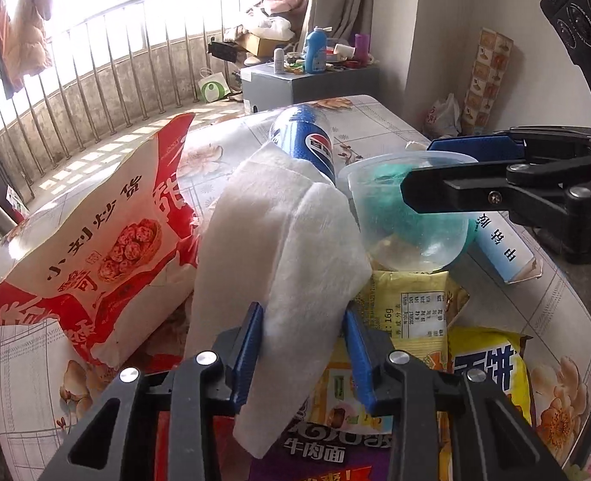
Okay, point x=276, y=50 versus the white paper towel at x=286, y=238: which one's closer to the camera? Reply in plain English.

Of point x=276, y=50 and the white paper towel at x=286, y=238, nearest the camera position is the white paper towel at x=286, y=238.

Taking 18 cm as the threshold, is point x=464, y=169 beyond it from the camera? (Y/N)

N

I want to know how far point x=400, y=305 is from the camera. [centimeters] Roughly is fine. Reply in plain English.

From the lens, point x=400, y=305 is about 12 cm away.

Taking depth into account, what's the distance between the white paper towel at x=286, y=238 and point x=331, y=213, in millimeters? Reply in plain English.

In the real scene, the white paper towel at x=286, y=238 and point x=331, y=213 are separated by 25 mm, point to point.

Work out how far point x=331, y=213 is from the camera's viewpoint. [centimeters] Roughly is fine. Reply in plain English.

The camera sees point x=331, y=213 at a depth of 12 cm.

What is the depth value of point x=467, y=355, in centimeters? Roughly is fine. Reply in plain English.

The range from the camera to point x=467, y=355 is 14 cm.

